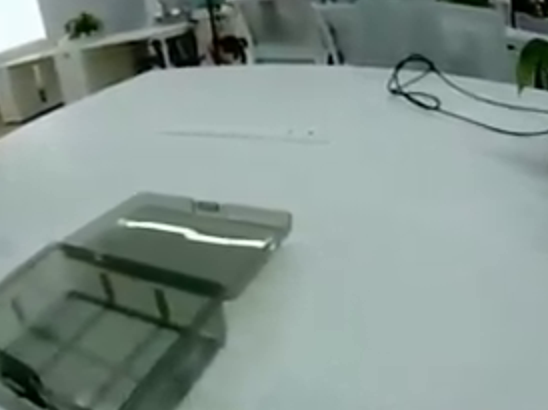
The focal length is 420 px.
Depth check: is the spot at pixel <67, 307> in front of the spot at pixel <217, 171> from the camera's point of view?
yes

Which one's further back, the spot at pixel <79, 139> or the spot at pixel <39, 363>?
the spot at pixel <79, 139>

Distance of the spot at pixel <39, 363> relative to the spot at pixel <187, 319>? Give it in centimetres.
~11 centimetres

